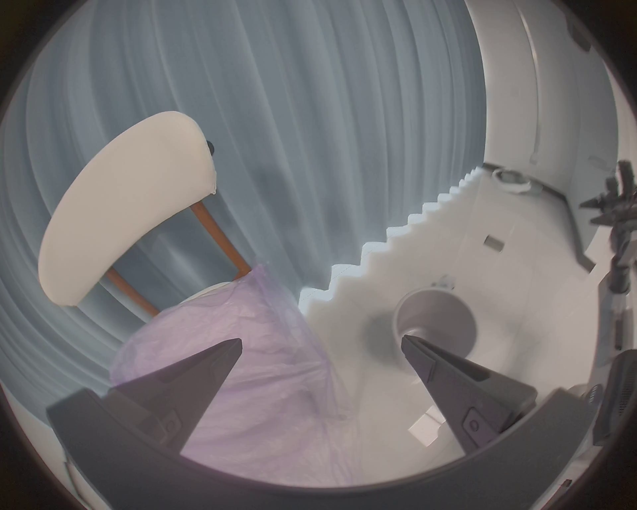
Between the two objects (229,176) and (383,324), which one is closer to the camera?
(229,176)

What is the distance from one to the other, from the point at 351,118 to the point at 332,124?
0.154 m

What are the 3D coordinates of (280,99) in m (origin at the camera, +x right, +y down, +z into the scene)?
(-0.110, -0.462, 0.391)

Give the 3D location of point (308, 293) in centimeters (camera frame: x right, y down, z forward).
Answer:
(-4.9, 18.7, 84.9)

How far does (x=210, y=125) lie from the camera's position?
0.327 metres

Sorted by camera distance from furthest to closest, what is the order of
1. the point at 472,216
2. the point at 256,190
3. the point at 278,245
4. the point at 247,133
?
the point at 472,216 > the point at 278,245 > the point at 256,190 > the point at 247,133

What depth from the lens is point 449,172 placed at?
3.181 feet

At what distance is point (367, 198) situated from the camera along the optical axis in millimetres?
758

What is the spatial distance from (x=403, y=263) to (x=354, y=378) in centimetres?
57.8

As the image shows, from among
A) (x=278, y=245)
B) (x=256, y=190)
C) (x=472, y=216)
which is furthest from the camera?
(x=472, y=216)

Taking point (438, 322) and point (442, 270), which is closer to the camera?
point (438, 322)

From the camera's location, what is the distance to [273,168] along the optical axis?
17.59 inches

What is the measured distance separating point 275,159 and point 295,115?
17.7cm

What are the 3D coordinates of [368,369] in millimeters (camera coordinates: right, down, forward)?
(176, 396, 526)

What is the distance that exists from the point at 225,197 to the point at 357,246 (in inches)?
22.87

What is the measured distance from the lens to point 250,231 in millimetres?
486

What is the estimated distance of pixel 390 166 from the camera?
721 mm

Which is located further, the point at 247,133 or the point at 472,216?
the point at 472,216

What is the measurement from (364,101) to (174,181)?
2.165ft

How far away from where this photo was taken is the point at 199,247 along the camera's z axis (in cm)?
44.4

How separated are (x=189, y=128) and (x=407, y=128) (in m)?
0.844

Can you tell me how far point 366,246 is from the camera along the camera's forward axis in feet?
3.229

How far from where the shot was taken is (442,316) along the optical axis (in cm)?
44.7
